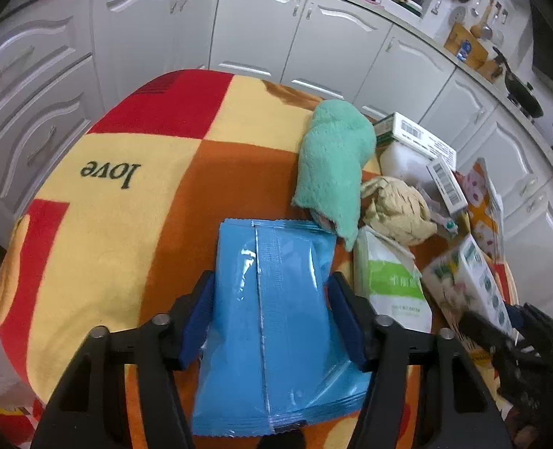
**What's the straight distance from the flat blue packet at (275, 312) over to the spot at (397, 210)? Answer in mm. Just the number.**
96

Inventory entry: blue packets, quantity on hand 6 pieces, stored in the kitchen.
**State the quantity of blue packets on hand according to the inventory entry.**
The inventory entry lists 6 pieces on hand.

**I want to know how far the flat blue packet at (275, 312) is from the camera. Answer in mm. Just the number.**
98

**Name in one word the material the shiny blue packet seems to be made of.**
Plastic

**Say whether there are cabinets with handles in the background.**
Yes, white ones.

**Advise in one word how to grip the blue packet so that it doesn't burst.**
Gently

